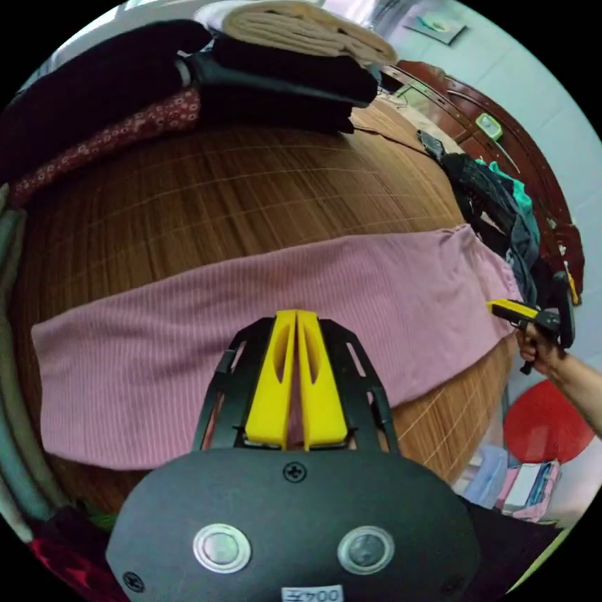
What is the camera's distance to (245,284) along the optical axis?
0.23 m

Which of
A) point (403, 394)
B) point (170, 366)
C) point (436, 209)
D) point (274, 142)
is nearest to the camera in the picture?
point (170, 366)

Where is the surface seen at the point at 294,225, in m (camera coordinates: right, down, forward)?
(-0.009, -0.110, 0.280)

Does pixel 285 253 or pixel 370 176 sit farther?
pixel 370 176

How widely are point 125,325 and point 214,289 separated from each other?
0.11 meters

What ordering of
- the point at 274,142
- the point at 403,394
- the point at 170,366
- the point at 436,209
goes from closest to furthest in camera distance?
the point at 170,366
the point at 403,394
the point at 274,142
the point at 436,209

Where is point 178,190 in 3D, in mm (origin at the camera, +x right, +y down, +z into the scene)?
(-178, -167, 238)

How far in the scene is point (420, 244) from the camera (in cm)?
35.4

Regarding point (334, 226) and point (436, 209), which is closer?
point (334, 226)

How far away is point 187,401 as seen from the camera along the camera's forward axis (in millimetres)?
164

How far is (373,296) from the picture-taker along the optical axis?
27.3 centimetres

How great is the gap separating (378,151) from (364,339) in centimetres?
57.8

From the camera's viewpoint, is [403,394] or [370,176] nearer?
[403,394]

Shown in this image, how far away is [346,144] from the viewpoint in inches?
17.05

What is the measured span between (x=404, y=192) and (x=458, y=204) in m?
0.44

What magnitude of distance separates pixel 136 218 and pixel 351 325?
0.33 m

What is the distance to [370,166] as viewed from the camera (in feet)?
1.40

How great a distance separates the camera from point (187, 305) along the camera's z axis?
0.635ft

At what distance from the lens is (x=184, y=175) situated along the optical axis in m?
0.25

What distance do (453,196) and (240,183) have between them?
868mm

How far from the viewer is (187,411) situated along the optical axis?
15.9cm

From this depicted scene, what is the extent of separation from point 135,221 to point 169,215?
0.05 m

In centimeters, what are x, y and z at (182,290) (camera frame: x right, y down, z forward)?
(-13.0, -1.4, 19.6)
